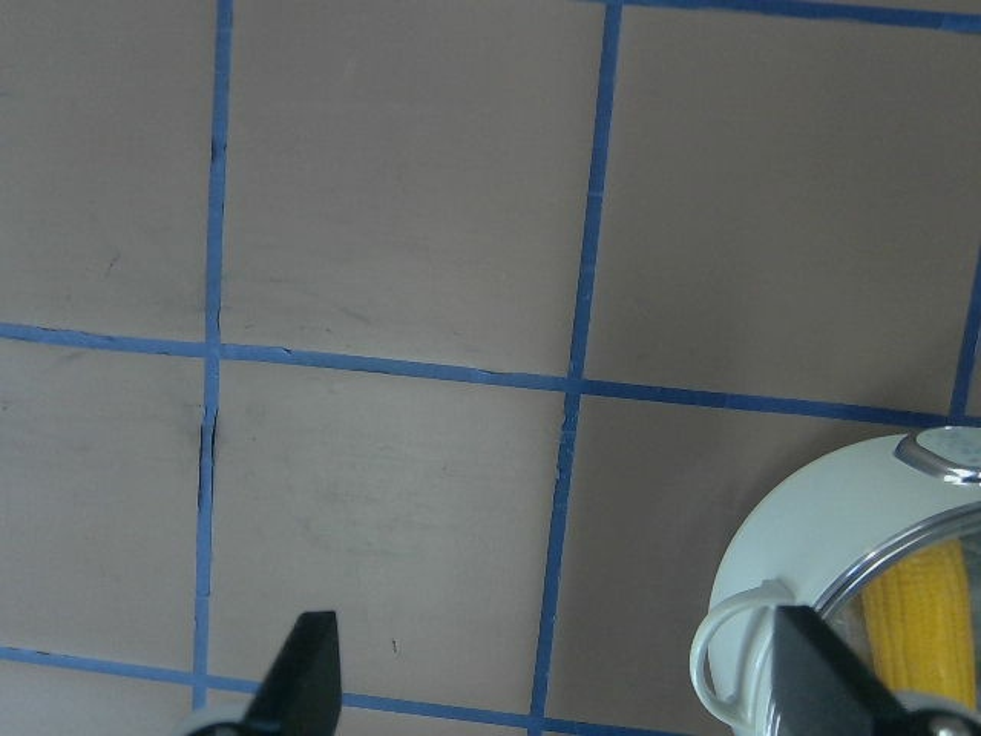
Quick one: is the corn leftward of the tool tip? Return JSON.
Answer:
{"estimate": false}
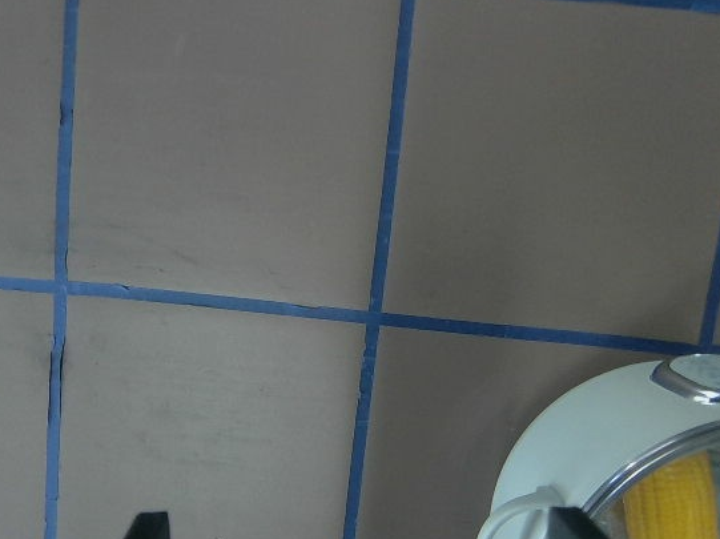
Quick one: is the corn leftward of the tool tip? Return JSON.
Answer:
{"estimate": false}
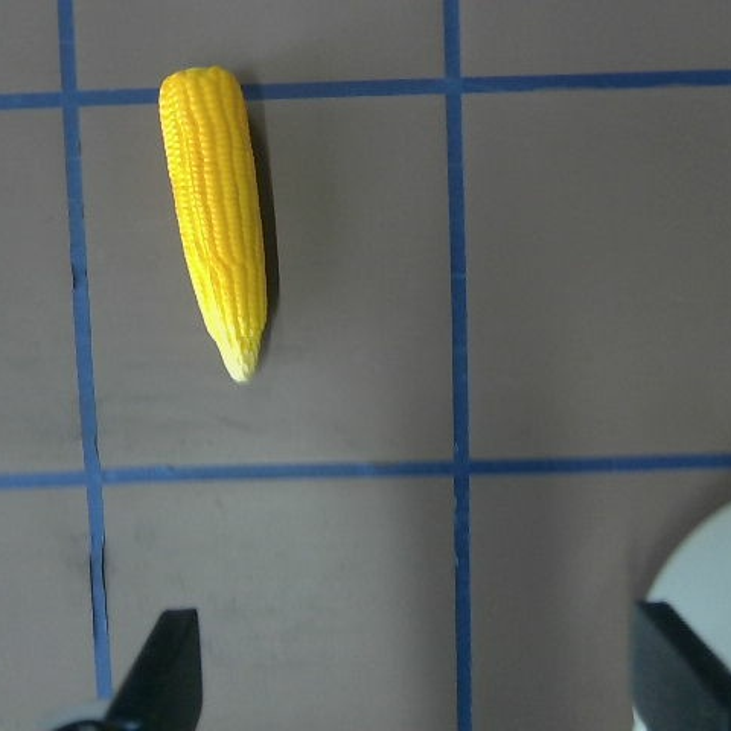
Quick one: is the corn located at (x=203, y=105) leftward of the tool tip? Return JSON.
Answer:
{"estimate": true}
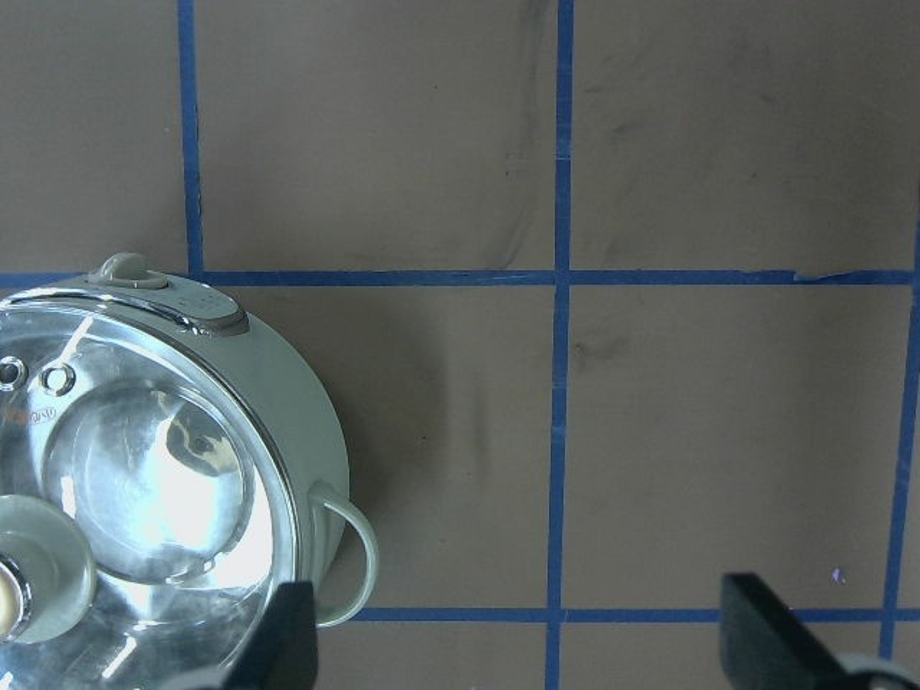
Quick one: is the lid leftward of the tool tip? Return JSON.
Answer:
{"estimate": true}
